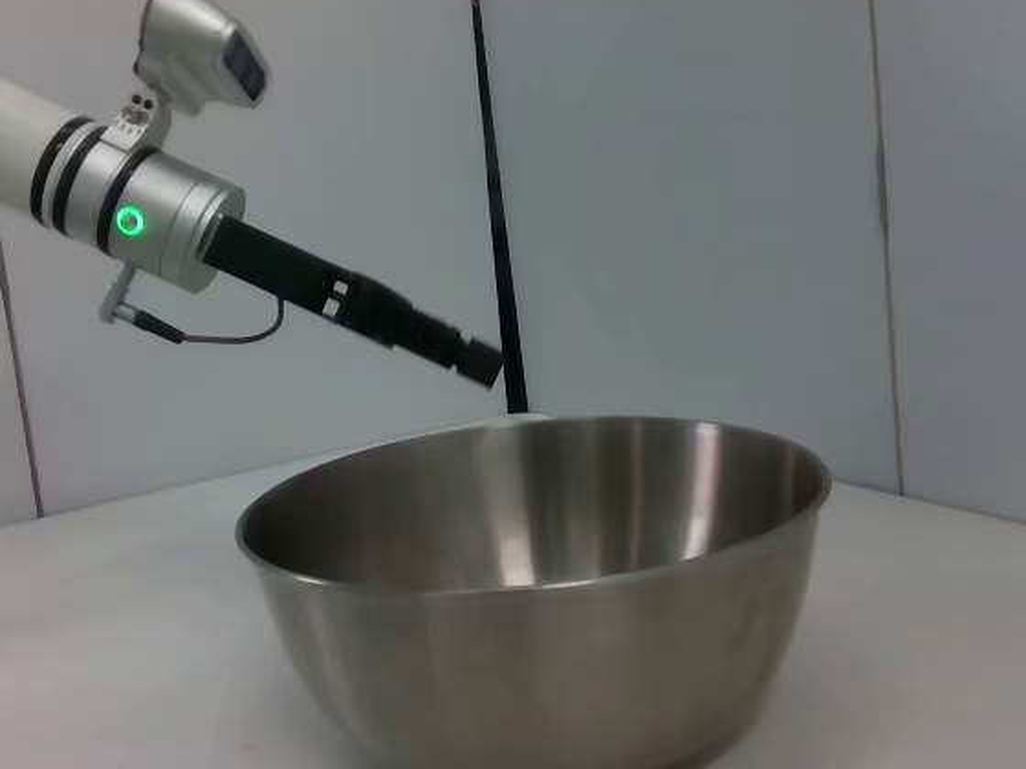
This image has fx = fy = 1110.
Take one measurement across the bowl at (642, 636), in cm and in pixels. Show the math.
True span ≈ 17.2 cm
Edges: (266, 593), (803, 593)
Span in pixels = 803 − 266 = 537 px
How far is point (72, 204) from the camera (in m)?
0.495
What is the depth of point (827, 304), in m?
0.671
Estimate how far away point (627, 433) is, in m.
0.495
